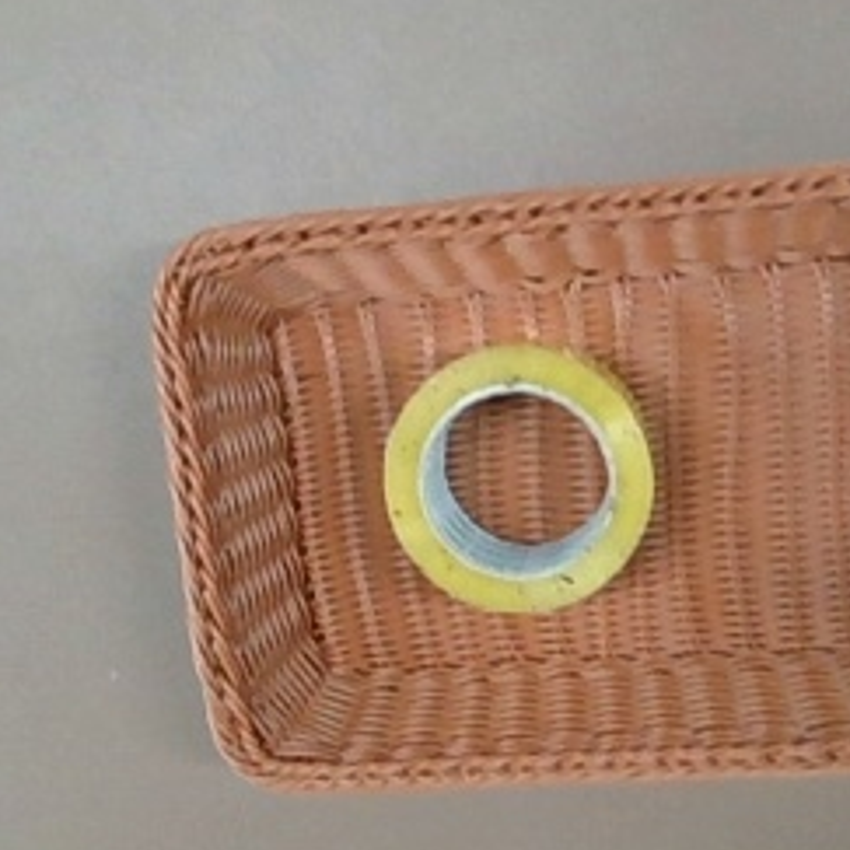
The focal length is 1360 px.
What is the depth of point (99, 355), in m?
0.641
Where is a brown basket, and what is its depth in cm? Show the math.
Position in the image: (806, 327)
Endpoints: (570, 193), (621, 775)
Size in the image = √((621 − 570)² + (775 − 193)²) = 584 px
Actual size ≈ 24.3 cm
Distance from the camera = focal length × actual size ÷ size in the image = 1360 × 24.3 ÷ 584 = 56.6 cm
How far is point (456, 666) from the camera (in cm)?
64.0
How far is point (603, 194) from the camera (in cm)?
54.2
